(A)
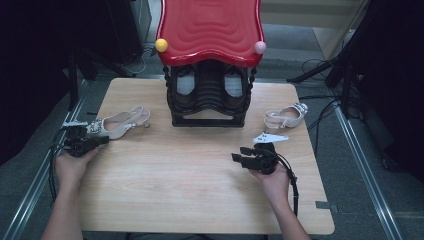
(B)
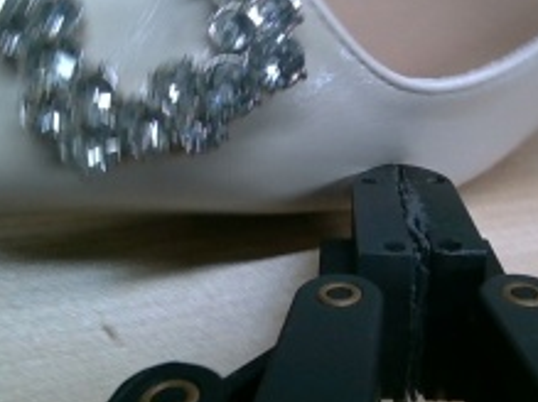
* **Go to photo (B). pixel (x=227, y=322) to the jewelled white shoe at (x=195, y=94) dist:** 4.8 centimetres
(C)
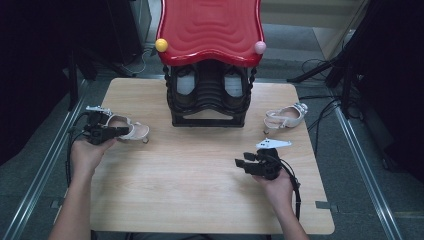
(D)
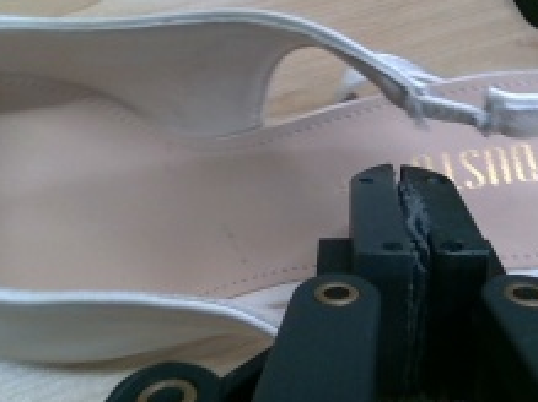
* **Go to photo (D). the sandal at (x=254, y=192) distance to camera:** 16.4 centimetres
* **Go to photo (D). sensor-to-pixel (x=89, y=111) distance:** 16.5 centimetres
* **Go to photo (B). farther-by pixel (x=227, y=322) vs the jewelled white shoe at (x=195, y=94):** 2.9 centimetres
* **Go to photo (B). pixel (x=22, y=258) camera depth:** 10.4 centimetres
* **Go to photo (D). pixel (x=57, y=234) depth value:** 14.5 centimetres
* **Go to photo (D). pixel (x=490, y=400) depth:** 7.1 centimetres
